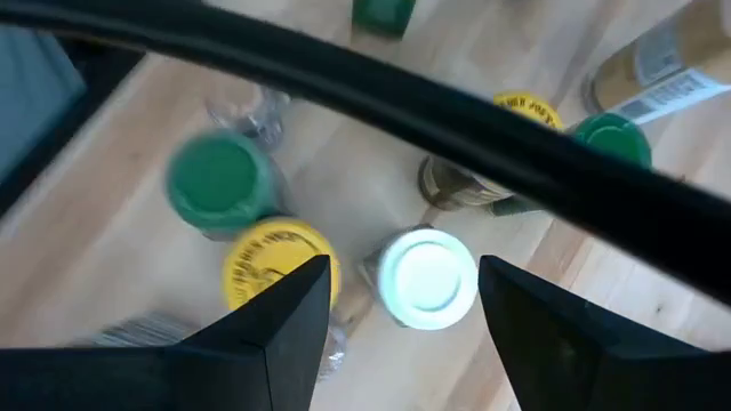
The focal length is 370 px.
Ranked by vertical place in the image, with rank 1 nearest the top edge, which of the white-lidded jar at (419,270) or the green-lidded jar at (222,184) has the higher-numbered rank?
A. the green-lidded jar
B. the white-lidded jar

B

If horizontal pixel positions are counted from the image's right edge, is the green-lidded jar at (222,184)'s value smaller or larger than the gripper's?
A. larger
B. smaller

A

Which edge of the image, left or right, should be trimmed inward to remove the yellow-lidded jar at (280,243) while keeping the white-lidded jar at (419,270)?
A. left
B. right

A

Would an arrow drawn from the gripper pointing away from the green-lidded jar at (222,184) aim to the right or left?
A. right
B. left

A

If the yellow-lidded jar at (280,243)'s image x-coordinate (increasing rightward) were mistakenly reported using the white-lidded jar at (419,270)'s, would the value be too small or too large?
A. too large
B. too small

A

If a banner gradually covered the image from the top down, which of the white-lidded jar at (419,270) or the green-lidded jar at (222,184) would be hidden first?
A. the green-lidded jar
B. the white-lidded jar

A

